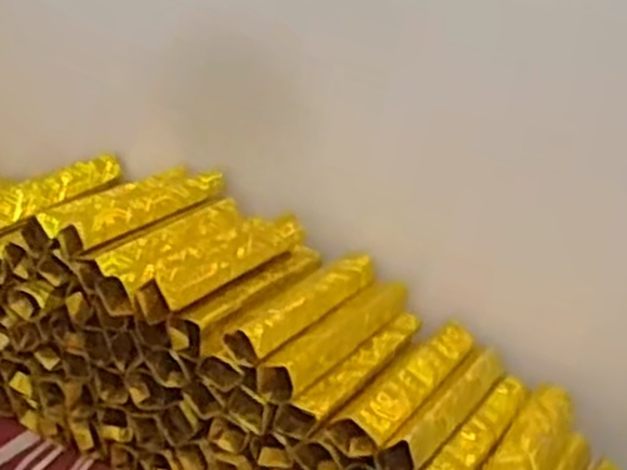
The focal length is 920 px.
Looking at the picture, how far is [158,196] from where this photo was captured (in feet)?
1.81

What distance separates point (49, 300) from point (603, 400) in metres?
0.36

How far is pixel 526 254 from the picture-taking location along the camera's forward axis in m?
0.62

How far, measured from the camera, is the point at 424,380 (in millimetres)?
505

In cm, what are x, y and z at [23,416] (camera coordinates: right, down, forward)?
(-17.7, 11.0, 54.5)

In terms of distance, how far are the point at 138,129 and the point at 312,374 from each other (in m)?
0.25

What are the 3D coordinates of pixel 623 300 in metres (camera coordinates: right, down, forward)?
(0.195, 0.041, 0.609)

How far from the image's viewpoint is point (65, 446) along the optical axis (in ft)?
1.75

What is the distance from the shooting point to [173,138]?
63.4 centimetres

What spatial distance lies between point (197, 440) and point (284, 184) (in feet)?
0.69

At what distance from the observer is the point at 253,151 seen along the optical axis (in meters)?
0.64

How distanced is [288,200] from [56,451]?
0.23 metres

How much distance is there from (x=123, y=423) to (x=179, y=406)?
0.04 m

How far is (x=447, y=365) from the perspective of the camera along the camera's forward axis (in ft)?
1.72

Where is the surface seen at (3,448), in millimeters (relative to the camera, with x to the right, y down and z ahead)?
(-183, 125, 528)

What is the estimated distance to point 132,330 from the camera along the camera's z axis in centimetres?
49.5

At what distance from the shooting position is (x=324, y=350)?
0.48 meters
